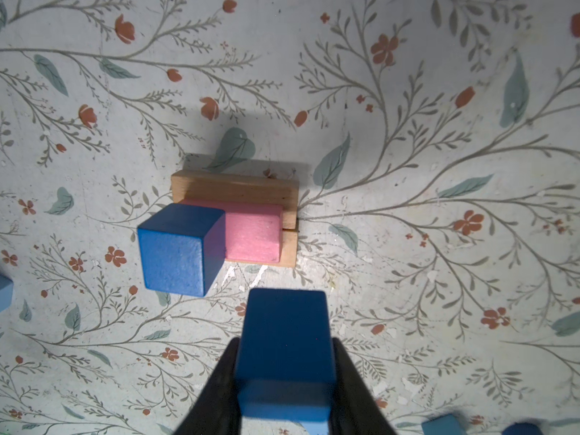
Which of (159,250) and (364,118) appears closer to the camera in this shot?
(159,250)

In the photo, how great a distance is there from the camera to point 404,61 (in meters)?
0.12

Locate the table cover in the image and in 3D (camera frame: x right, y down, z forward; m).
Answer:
(440, 264), at (0.099, 0.029, 0.163)

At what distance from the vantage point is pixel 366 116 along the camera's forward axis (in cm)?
13.3

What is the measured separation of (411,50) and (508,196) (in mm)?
96

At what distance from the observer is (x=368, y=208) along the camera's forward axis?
0.502 feet

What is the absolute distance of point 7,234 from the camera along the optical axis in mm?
184

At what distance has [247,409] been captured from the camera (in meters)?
0.08

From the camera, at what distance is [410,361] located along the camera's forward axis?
0.20 metres

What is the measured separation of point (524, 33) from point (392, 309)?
0.528 ft

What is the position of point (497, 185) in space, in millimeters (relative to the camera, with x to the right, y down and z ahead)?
(119, -18, 141)

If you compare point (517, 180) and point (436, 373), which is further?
point (436, 373)

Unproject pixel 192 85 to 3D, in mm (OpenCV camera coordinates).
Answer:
(-55, -70, 134)

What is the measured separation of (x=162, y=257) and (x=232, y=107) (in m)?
0.08

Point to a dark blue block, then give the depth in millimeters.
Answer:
(286, 331), 82 millimeters

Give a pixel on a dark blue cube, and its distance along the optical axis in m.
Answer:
(173, 256), 0.105 m

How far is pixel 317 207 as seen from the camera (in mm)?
155

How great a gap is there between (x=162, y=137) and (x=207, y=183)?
1.63 inches

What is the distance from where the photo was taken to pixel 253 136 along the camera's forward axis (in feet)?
0.47

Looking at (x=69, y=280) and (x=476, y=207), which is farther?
(x=69, y=280)

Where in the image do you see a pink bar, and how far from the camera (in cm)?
(253, 237), 13.3 cm
